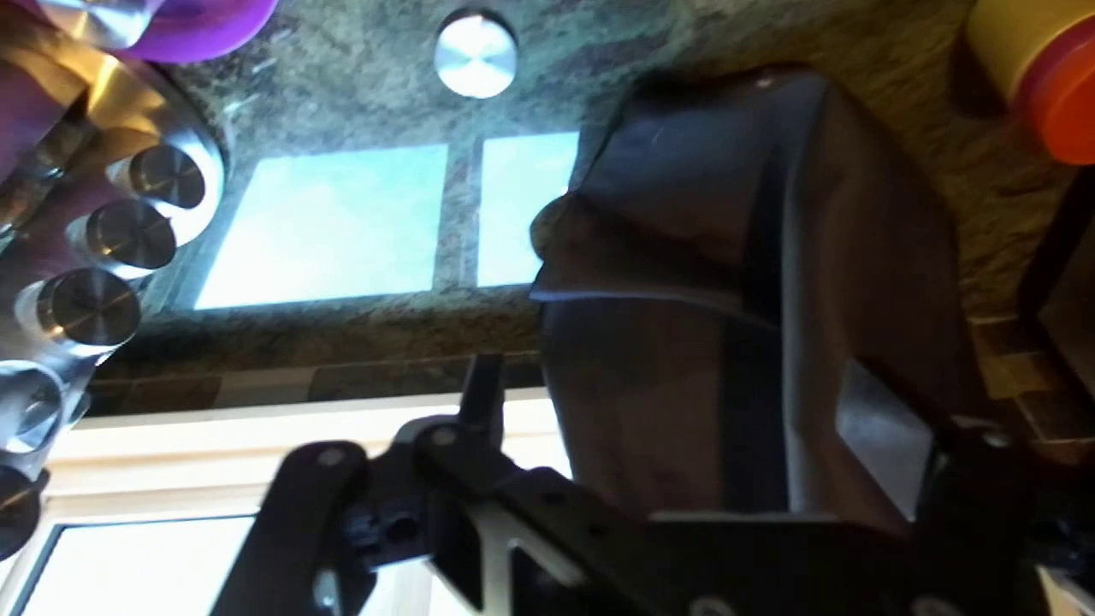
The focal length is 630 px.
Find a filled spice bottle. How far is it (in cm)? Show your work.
Location: (476, 56)
Edges: (434, 48), (518, 56)
Size in pixels = √((518 - 434)² + (56 - 48)²) = 84 px
Actual size ≈ 4.4 cm
Depth = focal length × actual size / size in pixels = 630 × 4.4 / 84 = 33.0 cm
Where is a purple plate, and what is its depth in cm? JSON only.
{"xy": [204, 30], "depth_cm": 39.4}
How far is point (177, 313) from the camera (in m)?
0.625
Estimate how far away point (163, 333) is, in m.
0.651
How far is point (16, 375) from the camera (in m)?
0.314
